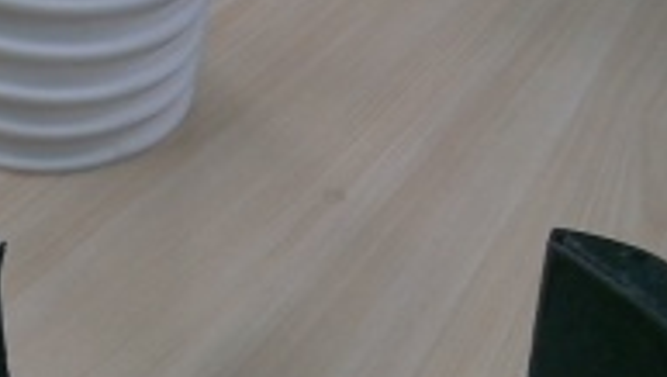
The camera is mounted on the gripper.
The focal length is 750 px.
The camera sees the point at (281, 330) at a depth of 17.6 centimetres.
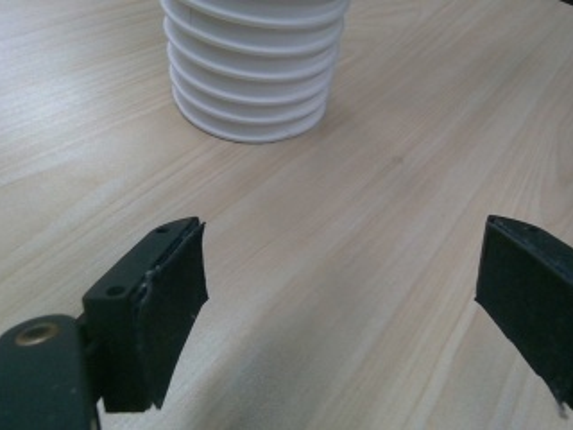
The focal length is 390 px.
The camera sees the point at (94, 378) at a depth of 6.7 centimetres.
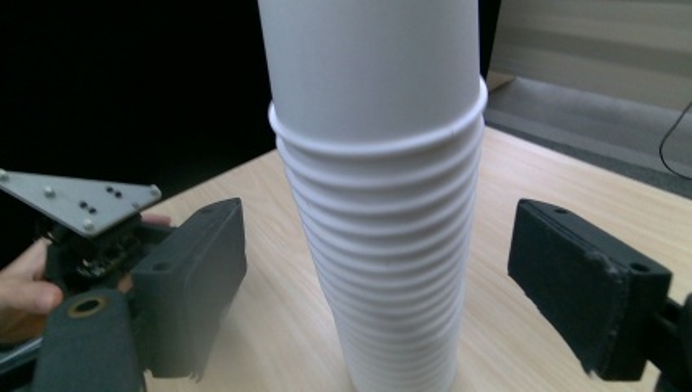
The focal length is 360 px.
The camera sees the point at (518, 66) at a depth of 167.3 centimetres.
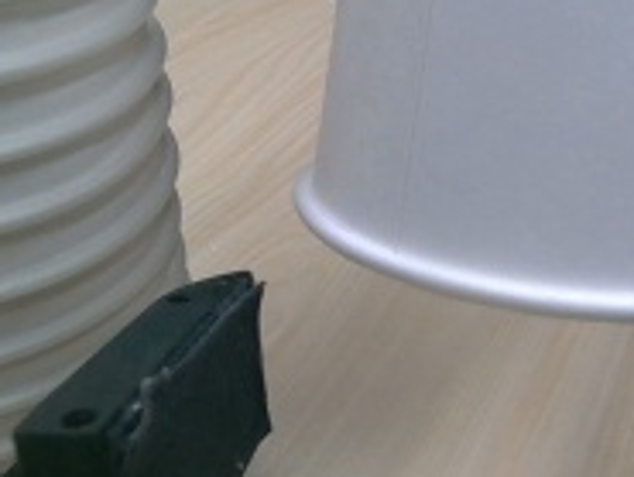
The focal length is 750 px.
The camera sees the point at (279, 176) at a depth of 36.8 centimetres.
